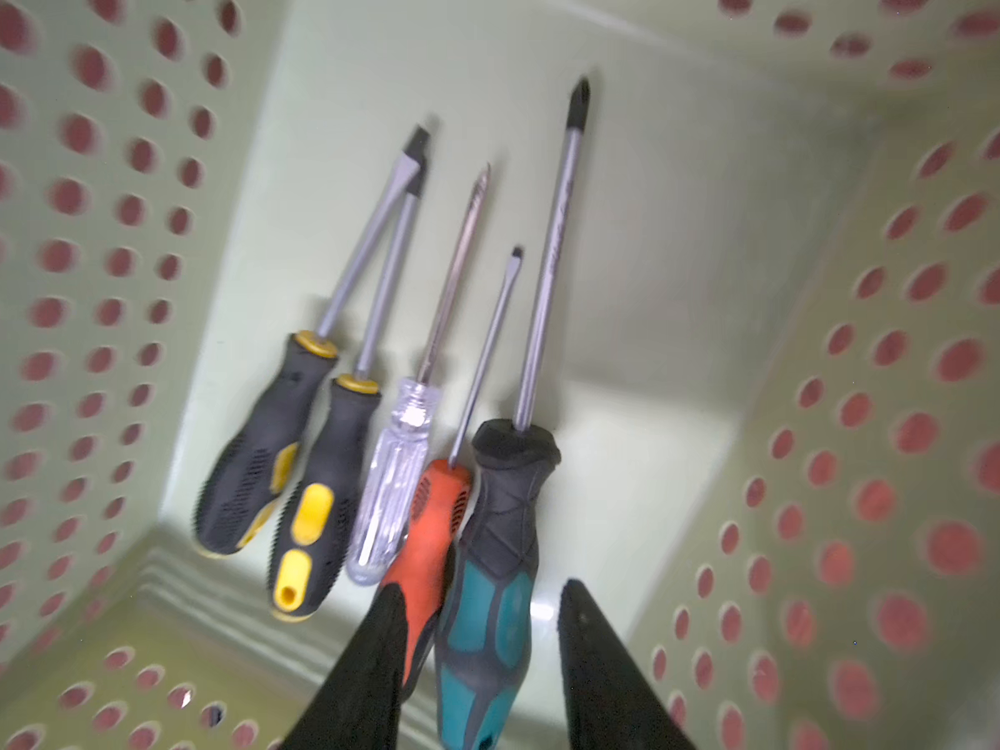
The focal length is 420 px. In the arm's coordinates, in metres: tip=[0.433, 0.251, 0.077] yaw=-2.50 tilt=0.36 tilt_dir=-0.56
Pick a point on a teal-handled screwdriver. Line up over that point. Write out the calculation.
Teal-handled screwdriver: pixel (502, 520)
Where the gripper would land: (510, 523)
Error right in the picture ≈ -0.003 m
Error up in the picture ≈ 0.001 m
Picture right, in the arm's axes = (cos(yaw), sin(yaw)) = (cos(-2.50), sin(-2.50)) = (-0.801, -0.598)
Picture up, in the arm's axes = (-sin(yaw), cos(yaw)) = (0.598, -0.801)
Move = error right × picture right + error up × picture up = -0.003 × (-0.801, -0.598) + 0.001 × (0.598, -0.801) = (0.003, 0.001) m
Target = tip + move = (0.433, 0.251) + (0.003, 0.001) = (0.436, 0.252) m
Length of the move = √(0.003² + 0.001²) = 0.003 m
Lined up to begin with (within 0.02 m)? 0.003 < 0.02, so yes
